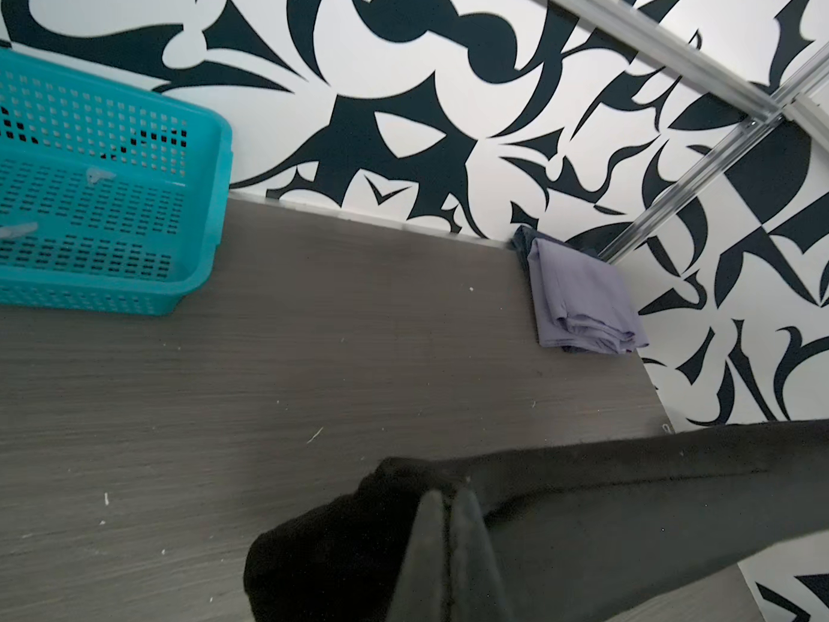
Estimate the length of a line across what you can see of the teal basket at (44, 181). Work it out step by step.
Physical size ≈ 25.1 cm
Edges: (26, 305), (44, 62)
Size in the image = √((44 − 26)² + (305 − 62)²) = 244 px
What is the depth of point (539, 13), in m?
0.527
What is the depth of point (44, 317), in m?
0.409
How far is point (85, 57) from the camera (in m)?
0.450
